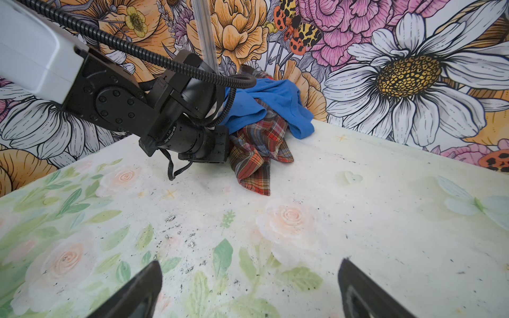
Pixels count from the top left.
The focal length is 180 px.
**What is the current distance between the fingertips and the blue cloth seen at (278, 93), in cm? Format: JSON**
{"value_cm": 44.3}

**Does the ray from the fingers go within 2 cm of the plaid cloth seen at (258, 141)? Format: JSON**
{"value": false}

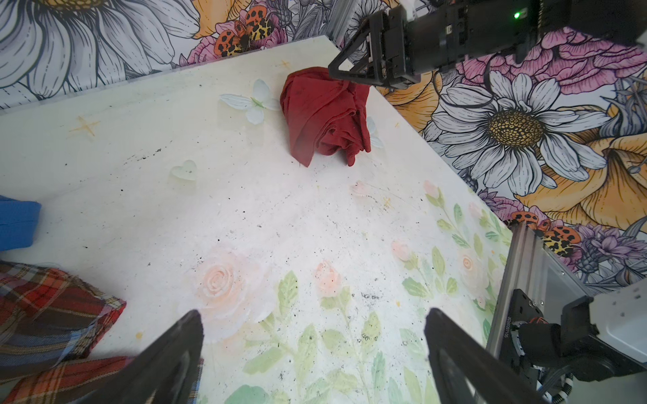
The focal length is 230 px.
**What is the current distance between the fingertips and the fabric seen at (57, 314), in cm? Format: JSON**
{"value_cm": 25.1}

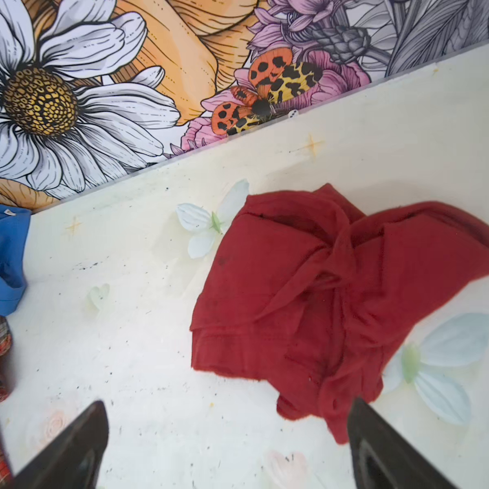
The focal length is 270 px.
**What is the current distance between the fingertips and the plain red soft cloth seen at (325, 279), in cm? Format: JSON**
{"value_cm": 13.8}

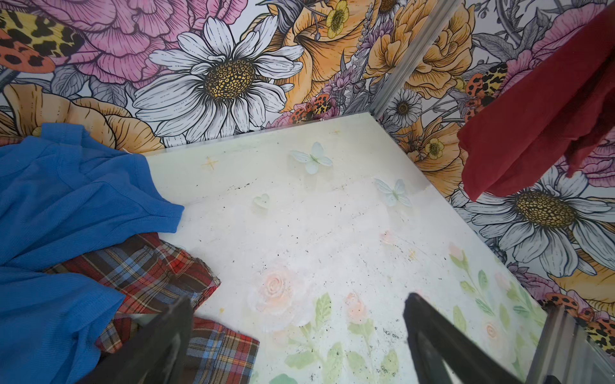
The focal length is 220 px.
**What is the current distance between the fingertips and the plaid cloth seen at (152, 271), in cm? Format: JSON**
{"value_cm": 30.4}

